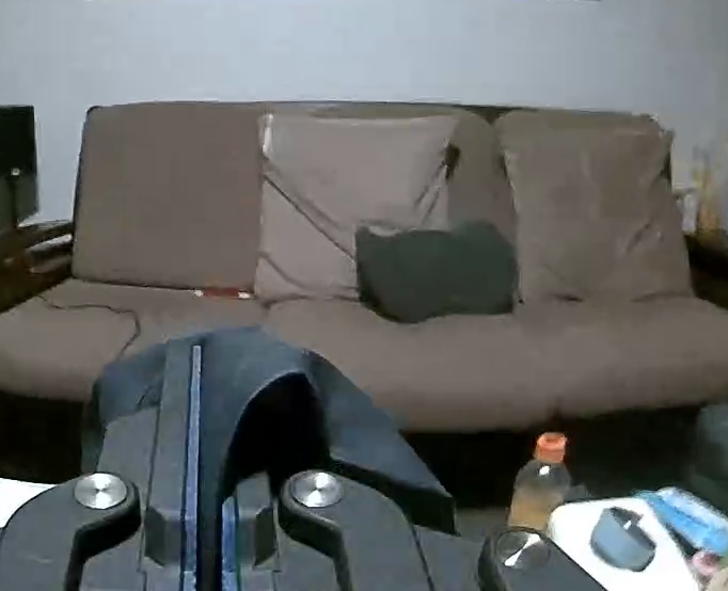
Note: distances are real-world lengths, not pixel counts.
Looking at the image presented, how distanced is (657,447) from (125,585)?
1.497 m

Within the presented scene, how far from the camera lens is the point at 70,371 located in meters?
1.214

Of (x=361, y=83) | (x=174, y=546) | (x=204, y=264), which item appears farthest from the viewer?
(x=361, y=83)

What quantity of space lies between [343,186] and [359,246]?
7.27 inches

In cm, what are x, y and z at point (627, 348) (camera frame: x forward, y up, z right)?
(136.7, -12.9, 58.1)

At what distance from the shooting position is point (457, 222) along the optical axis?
5.659ft

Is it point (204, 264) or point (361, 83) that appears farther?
point (361, 83)

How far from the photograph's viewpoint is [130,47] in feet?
6.016

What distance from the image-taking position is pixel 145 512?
8.0cm

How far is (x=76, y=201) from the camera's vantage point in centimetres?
176.7

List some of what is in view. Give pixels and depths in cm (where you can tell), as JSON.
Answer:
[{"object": "white box", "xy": [633, 548], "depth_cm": 52.8}, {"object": "orange bottle", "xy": [537, 479], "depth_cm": 65.7}, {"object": "brown sofa", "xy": [312, 357]}]

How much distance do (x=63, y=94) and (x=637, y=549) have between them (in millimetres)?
1967

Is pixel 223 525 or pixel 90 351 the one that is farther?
pixel 90 351

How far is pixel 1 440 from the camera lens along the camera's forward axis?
1.319 metres

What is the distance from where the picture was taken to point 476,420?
1273 millimetres

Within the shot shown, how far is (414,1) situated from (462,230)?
75.5 cm

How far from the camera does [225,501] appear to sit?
0.286 ft

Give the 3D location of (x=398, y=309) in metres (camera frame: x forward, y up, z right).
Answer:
(1.493, -0.033, 0.079)
